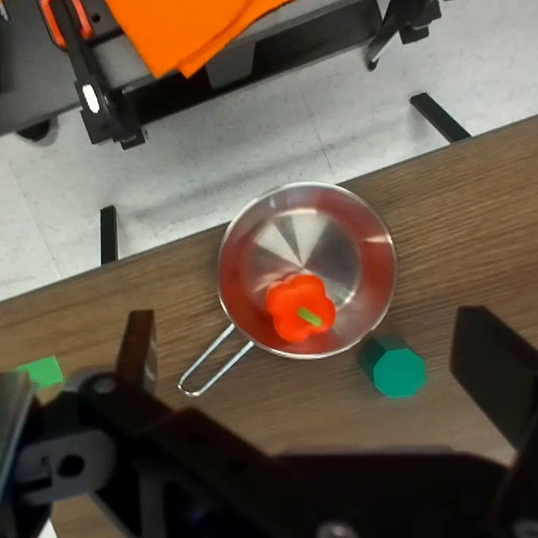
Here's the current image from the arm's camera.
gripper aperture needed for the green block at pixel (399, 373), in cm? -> 5
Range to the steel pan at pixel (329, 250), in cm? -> 45
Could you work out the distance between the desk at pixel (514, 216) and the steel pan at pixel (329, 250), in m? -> 0.15
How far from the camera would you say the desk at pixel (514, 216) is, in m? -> 0.44
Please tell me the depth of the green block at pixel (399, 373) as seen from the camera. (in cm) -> 42
